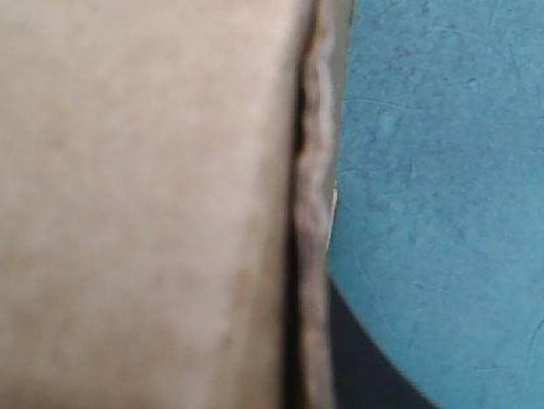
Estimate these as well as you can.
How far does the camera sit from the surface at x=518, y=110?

9.8 inches

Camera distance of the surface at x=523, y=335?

9.1 inches

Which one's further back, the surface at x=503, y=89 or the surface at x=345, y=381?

The surface at x=503, y=89

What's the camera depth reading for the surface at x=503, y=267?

9.3 inches

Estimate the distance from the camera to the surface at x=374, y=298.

9.4 inches

